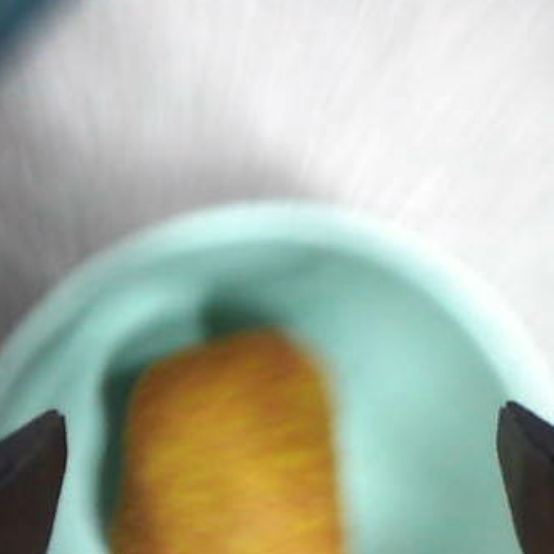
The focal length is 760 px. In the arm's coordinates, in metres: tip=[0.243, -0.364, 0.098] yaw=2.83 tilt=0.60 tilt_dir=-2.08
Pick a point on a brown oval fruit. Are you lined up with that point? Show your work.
Brown oval fruit: at (233, 487)
Where the gripper would land if it went straight down: (268, 426)
Offset right in the picture ~ -0.007 m
Offset up in the picture ~ -0.012 m
Picture right, in the arm's axes = (cos(yaw), sin(yaw)) = (cos(2.83), sin(2.83)) = (-0.952, 0.307)
Picture up, in the arm's axes = (-sin(yaw), cos(yaw)) = (-0.307, -0.952)
Move = offset right * picture right + offset up * picture up = -0.007 * (-0.952, 0.307) + (-0.012) * (-0.307, -0.952) = (0.010, 0.009) m
New position = tip + move = (0.243, -0.364) + (0.010, 0.009) = (0.253, -0.355) m
Distance to move = sqrt(0.010**2 + 0.009**2) = 0.013 m
Lined up (within 0.02 m)? 0.013 < 0.02, so yes
